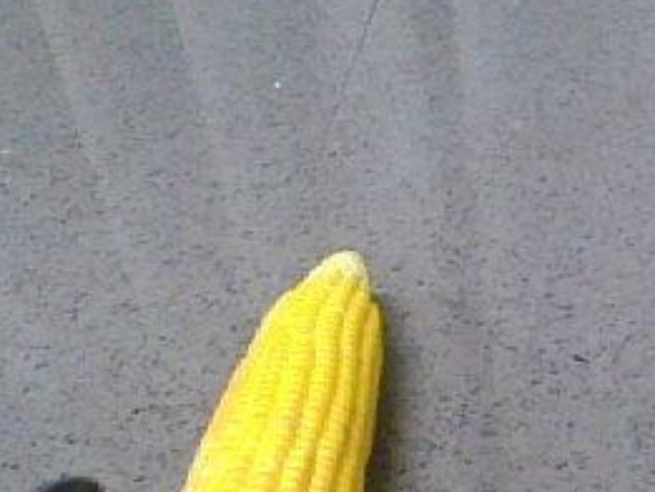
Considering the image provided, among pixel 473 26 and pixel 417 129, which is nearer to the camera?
pixel 417 129

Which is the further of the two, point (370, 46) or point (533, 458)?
point (370, 46)

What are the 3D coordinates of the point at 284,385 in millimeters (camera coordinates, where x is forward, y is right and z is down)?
(374, -12, 41)

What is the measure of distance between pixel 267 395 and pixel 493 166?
216 millimetres

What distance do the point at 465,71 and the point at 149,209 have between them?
7.06 inches

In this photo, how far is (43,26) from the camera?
751 millimetres

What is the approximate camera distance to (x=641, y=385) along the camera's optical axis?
0.416m

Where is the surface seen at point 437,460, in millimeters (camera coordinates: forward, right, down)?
(402, 36, 70)

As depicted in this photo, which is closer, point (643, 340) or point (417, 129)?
point (643, 340)

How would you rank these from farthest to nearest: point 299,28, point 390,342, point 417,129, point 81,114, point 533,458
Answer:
1. point 299,28
2. point 81,114
3. point 417,129
4. point 390,342
5. point 533,458

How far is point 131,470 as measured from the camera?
422 millimetres

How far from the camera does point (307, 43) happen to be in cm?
68.7

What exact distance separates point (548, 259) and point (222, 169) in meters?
0.172

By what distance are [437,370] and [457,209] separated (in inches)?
4.14

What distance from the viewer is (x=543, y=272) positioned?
47.8cm

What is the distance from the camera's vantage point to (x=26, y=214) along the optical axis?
0.572 metres

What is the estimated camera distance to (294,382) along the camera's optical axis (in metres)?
0.374

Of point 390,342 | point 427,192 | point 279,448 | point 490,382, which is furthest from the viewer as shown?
point 427,192

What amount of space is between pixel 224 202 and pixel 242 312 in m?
0.086

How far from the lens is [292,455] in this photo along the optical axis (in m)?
0.350

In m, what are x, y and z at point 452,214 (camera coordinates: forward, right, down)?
(0.522, 0.053, -0.013)

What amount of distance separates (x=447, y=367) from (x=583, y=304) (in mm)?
60

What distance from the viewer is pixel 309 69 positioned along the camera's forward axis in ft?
2.162
